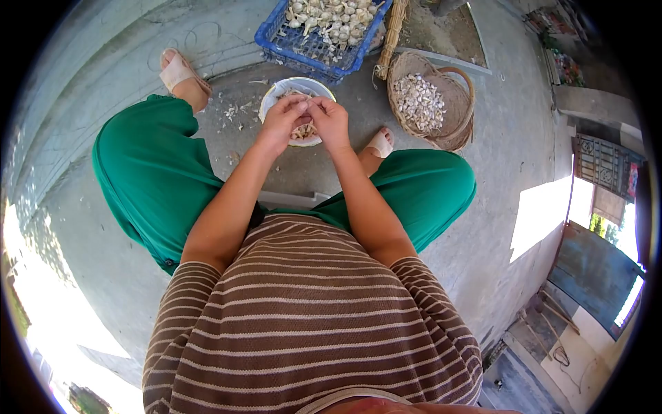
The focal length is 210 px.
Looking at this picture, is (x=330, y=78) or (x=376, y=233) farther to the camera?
(x=330, y=78)

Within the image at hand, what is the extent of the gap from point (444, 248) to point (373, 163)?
75.9cm

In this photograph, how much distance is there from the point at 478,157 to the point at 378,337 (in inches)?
48.39

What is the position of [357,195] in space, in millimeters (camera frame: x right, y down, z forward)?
(56, -36, 378)

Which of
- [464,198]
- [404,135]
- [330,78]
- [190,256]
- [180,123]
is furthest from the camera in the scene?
[404,135]

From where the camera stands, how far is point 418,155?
17.05 inches

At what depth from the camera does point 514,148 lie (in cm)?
105.3

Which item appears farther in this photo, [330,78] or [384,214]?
[330,78]

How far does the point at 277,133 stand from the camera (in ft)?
1.116

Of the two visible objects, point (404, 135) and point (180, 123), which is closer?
point (180, 123)

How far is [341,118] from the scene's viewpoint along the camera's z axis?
1.186ft

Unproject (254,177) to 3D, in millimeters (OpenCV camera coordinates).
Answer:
(-119, -64, 338)

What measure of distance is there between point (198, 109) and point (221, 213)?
40.0 centimetres

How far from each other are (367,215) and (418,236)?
0.136 m

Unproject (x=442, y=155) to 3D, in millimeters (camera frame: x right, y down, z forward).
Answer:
(240, -126, 380)

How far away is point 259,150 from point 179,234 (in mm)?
189

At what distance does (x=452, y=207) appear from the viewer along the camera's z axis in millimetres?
380

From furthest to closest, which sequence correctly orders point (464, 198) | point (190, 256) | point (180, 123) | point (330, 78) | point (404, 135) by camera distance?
point (404, 135)
point (330, 78)
point (464, 198)
point (180, 123)
point (190, 256)

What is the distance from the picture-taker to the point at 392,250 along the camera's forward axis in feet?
1.209

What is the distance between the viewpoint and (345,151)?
1.223ft

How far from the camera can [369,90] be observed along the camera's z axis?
0.717 metres

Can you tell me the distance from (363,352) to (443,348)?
9.6 cm

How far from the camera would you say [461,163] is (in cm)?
35.8
